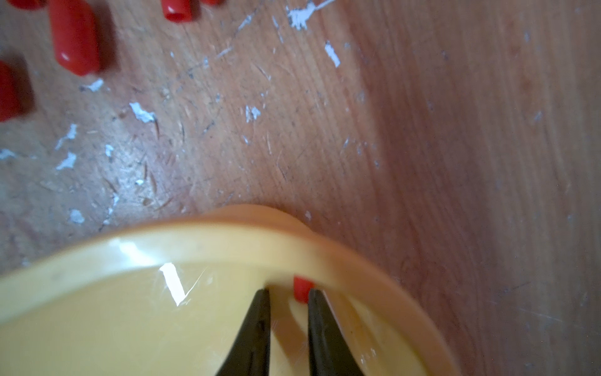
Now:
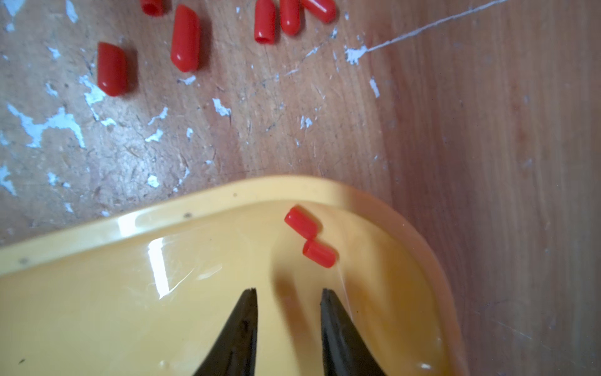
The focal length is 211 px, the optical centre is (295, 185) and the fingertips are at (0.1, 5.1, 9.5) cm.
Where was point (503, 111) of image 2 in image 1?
[500, 56]
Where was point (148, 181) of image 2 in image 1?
[71, 217]
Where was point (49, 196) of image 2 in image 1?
out of view
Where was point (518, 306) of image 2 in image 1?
[541, 287]
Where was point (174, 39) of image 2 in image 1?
[55, 36]
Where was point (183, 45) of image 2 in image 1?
[69, 41]
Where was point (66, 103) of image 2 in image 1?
out of view
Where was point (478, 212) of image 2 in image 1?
[482, 186]
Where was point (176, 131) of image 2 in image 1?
[92, 151]
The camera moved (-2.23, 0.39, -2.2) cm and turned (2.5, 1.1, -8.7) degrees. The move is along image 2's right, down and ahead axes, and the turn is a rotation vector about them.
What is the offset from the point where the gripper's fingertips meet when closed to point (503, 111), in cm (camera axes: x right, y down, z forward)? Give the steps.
Same point in image 1: (500, 56)
Lens distortion: small, but non-square pixels can throw off triangulation
Depth ≈ 12.9 cm
Right of the camera ≈ 12.8 cm
Down from the camera ≈ -4.2 cm
Offset = (right, down, depth) - fingertips = (12.8, -4.2, 12.9) - (0.1, 5.1, 9.5) = (12.7, -9.3, 3.4) cm
Between the fingers? no
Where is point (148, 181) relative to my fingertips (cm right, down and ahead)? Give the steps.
Same point in image 1: (71, 217)
Lens distortion: small
With the camera's turn undone = (71, 217) rotated by (-2.5, -1.1, 8.7) degrees = (58, 192)
Disparity in x = 58 - 148 = -90 px
Pixels from centre = 58 - 295 = -237 px
Depth = (focal length × move right - pixels from centre × move ahead) / disparity = (211 × (-2.23) - (-237) × (-2.2)) / (-90) = (-470.53 - 521.4) / (-90) = -991.93 / (-90) = 11.0 cm
Right of the camera = (x - centre x) × depth / focal length = (148 - 295) × 11.0 / 211 = -7.7 cm
Down from the camera = (y - centre y) × depth / focal length = (181 - 185) × 11.0 / 211 = -0.2 cm
Offset = (right, down, depth) - fingertips = (-7.7, -0.2, 11.0) - (0.1, 5.1, 9.5) = (-7.8, -5.3, 1.5) cm
Between the fingers? no
